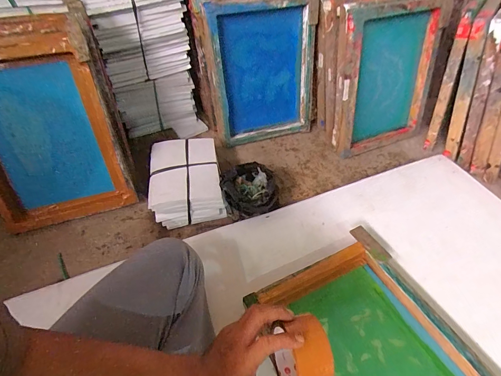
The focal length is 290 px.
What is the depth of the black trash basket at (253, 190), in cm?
88.2
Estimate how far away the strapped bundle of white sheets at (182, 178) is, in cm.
91.8
